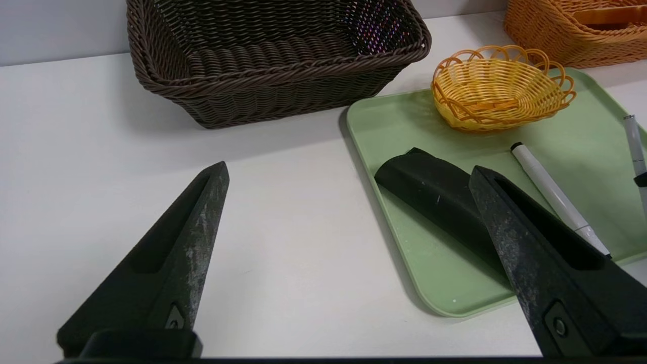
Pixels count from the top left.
**How far does the camera sit from the point at column 592, row 254, in cm? Tell me briefly.**
8.0 centimetres, roughly.

**Which is at less depth: the point at column 284, row 346 or the point at column 348, row 240? Tell me briefly.**
The point at column 284, row 346 is the nearer one.

**how far between the point at column 272, row 265 and the point at column 348, row 240
Give it in cm. Tell me briefly.**
It's about 7.7 centimetres.

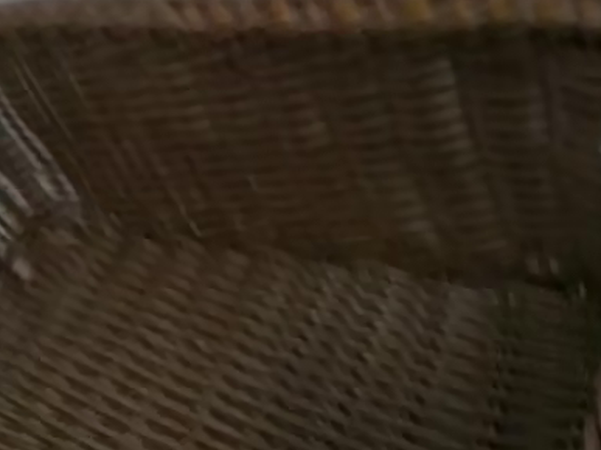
**How far does the camera sit from the point at column 241, row 303, in cm? Tell me briefly.**
35.0 centimetres, roughly.

**Which is at less depth: the point at column 598, row 249 or the point at column 50, row 205? Tell me briefly.**
The point at column 598, row 249 is the nearer one.

**how far between the point at column 398, row 211 and the point at column 407, row 22
Give it in cm. Tell me briefly.**
It's about 7.5 centimetres.

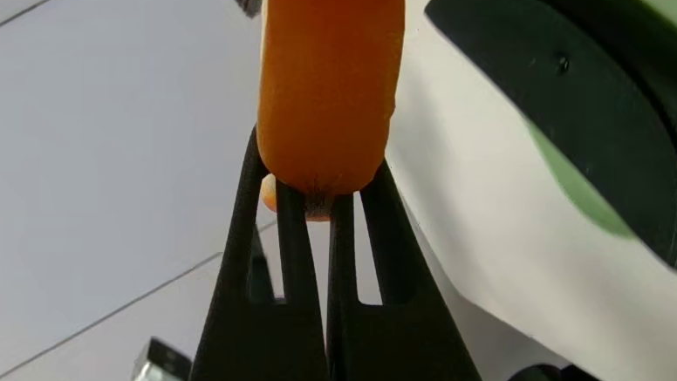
**How far does the camera sit from the point at column 404, row 317, in cm? Tell me briefly.**
8.0 centimetres, roughly.

**Which is at less depth: the point at column 556, row 161 or the point at column 286, row 85? Tell me briefly.**
The point at column 286, row 85 is the nearer one.

**how far between the point at column 286, row 85 and the point at column 174, row 205
Give it in cm. Tell me briefly.**
It's about 66.6 centimetres.

